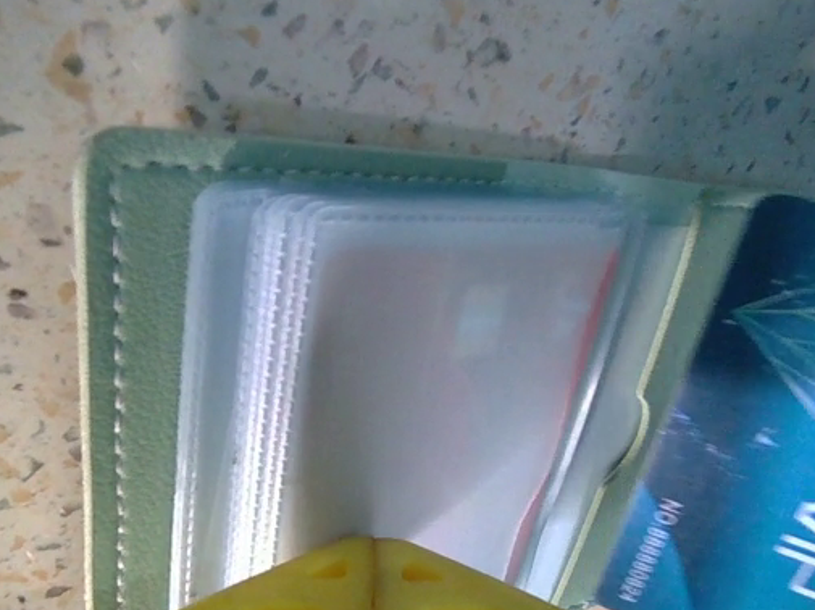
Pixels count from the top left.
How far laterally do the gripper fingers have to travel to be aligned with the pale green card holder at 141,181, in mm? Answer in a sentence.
The sideways correction needed to align the end effector with the pale green card holder at 141,181 is 23 millimeters left.
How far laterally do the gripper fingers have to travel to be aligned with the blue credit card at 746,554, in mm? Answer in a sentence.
The sideways correction needed to align the end effector with the blue credit card at 746,554 is 64 millimeters right.
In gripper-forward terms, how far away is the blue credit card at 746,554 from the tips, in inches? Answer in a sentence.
Along the tool axis, the blue credit card at 746,554 sits beyond the tool tip by 0.5 inches.
